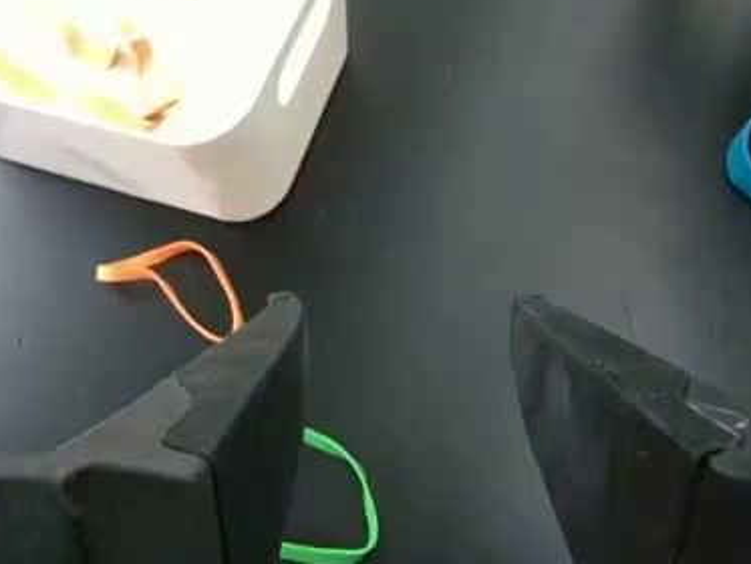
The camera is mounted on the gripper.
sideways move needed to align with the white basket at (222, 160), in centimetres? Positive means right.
-5.9

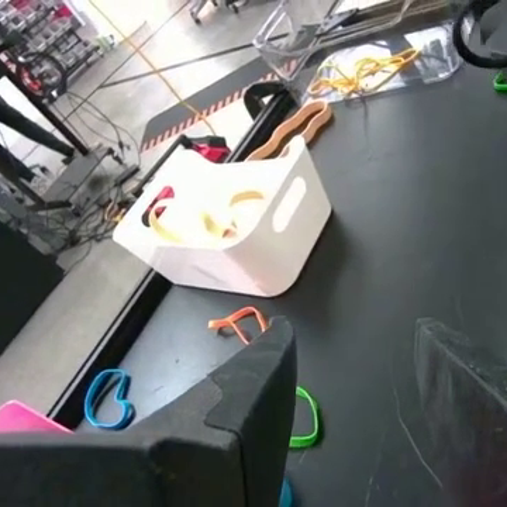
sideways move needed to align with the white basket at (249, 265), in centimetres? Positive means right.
-6.6

